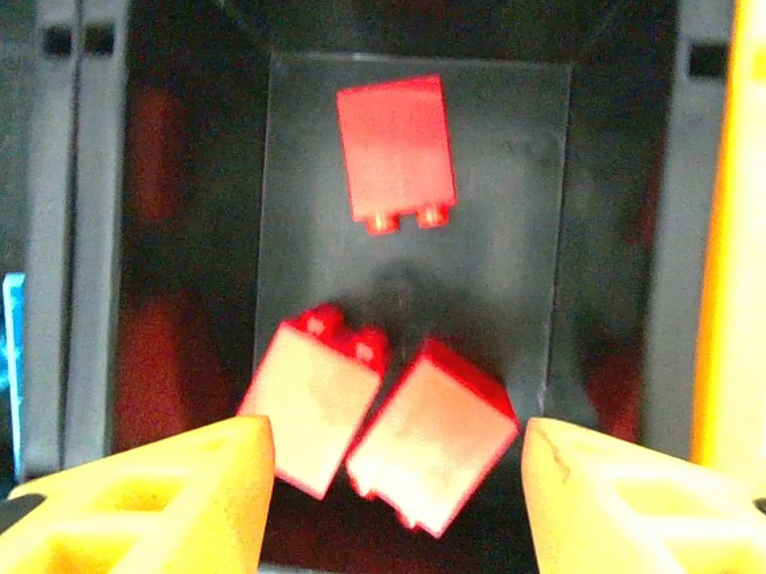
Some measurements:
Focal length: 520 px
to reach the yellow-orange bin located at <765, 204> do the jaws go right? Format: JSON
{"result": true}
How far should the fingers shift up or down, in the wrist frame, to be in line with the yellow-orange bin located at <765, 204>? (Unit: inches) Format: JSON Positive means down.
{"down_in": -1.6}
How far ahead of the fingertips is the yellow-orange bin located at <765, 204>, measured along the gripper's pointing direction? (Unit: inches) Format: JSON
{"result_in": 0.5}
